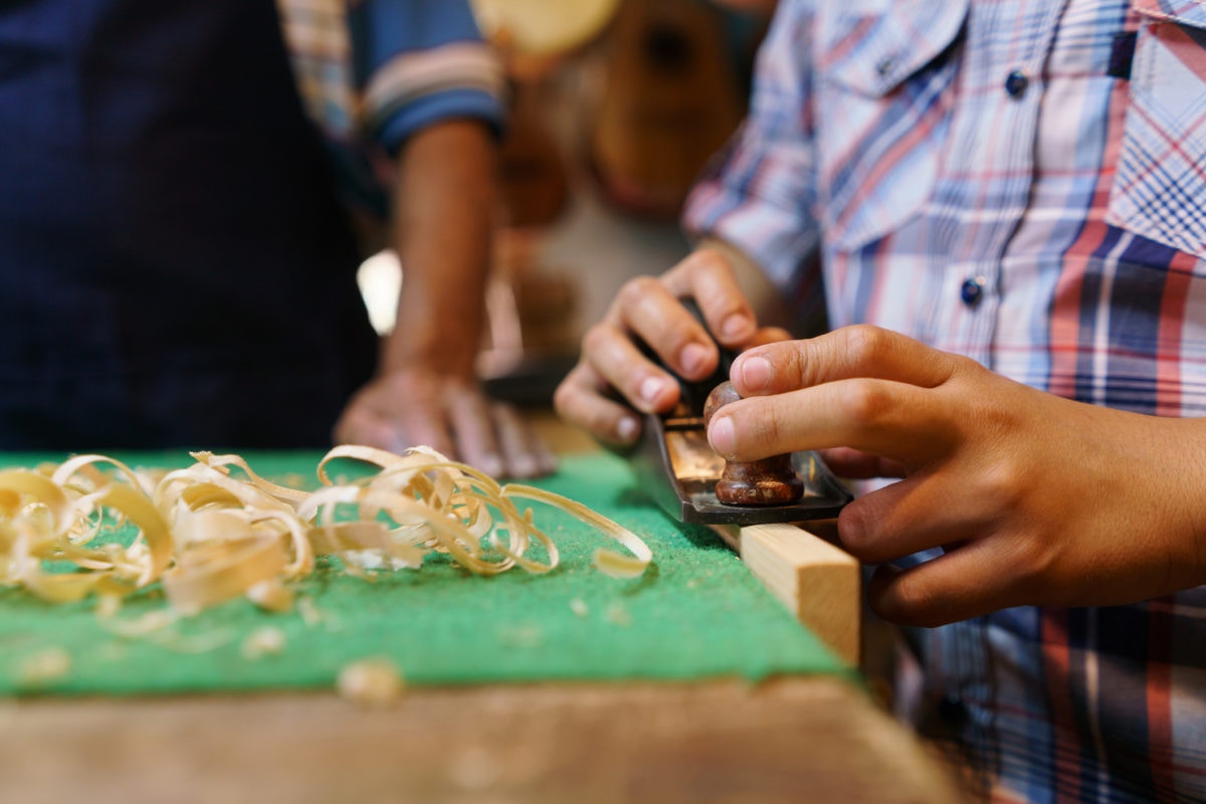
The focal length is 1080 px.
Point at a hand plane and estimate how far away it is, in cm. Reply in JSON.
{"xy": [700, 467], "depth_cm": 41.5}
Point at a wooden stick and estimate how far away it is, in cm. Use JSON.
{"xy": [806, 580], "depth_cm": 29.9}
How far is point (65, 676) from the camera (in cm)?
25.3
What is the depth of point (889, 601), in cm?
36.4
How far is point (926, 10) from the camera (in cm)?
51.4
